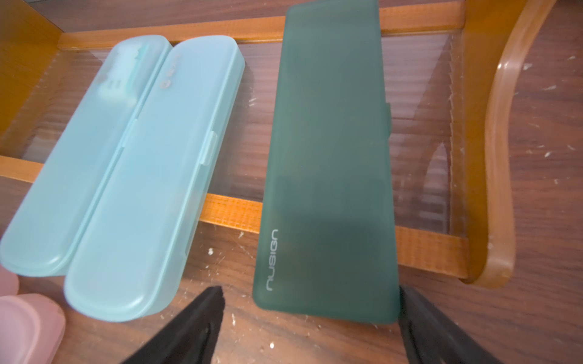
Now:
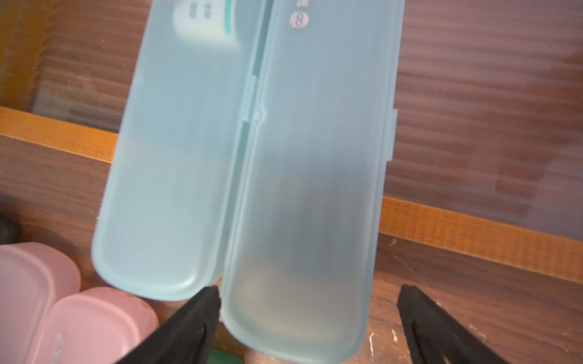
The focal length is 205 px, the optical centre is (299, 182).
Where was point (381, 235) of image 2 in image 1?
[230, 233]
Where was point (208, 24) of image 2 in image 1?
[117, 91]
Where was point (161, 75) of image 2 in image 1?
[82, 123]
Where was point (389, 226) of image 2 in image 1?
[212, 216]
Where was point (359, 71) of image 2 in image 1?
[196, 109]
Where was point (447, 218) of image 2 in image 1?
[249, 206]
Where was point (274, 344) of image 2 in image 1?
[89, 309]
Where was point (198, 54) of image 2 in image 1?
[106, 109]
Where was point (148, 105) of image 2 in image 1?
[68, 143]
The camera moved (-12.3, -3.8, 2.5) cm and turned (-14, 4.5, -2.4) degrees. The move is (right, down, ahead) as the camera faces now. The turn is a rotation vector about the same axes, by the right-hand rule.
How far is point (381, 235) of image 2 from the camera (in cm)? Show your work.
In image 1: (230, 233)
Lens distortion: small
With the camera's turn undone = (230, 233) rotated by (14, -4.5, 2.4) degrees = (213, 179)
Disparity in x = 213 - 381 = -168 px
Pixels from centre = 213 - 299 = -86 px
Depth = (focal length * move right - pixels from centre * move ahead) / disparity = (205 * (-12.3) - (-86) * 2.5) / (-168) = (-2521.5 - (-215)) / (-168) = -2306.5 / (-168) = 13.7 cm
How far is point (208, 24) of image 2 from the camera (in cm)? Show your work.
In image 1: (117, 91)
Lens distortion: small, but non-square pixels can throw off triangulation
Estimated depth ~ 12.5 cm
